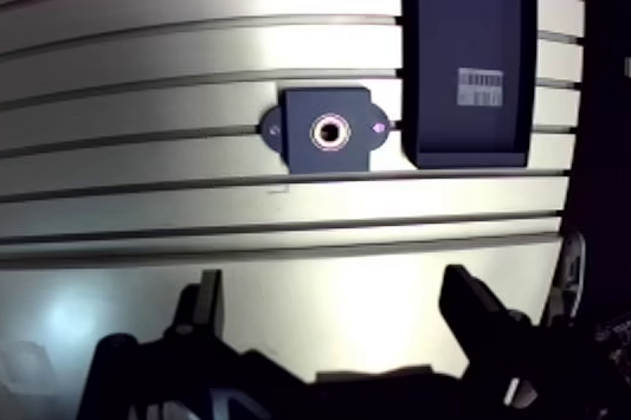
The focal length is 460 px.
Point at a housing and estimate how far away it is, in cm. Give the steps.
Position in the image: (294, 111)
Endpoints: (324, 86), (327, 172)
Apparent span = √((327 − 324)² + (172 − 86)²) = 86 px
Physical span ≈ 7.7 cm
Distance = focal length × physical span / apparent span = 460 × 7.7 / 86 = 41.2 cm
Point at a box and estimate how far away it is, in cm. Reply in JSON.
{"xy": [464, 129], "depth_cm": 40.1}
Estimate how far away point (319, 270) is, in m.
0.465
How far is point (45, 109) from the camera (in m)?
0.401
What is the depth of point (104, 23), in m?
0.367
